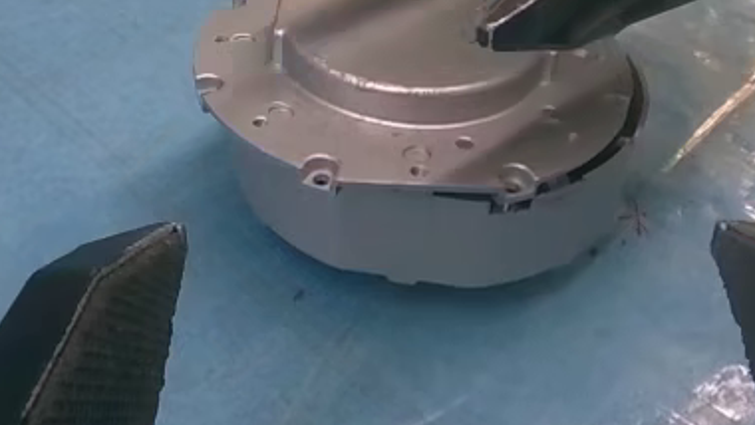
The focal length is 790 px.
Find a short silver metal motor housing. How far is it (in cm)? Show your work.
Location: (410, 153)
Edges: (195, 84), (628, 156)
Size in the image = sqrt((628 - 195)^2 + (156 - 84)^2) = 439 px
Actual size: about 8.7 cm
Depth = focal length * actual size / size in the image = 790 * 8.7 / 439 = 15.7 cm
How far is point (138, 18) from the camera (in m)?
0.254
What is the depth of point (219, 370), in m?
0.154
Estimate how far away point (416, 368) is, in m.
0.156
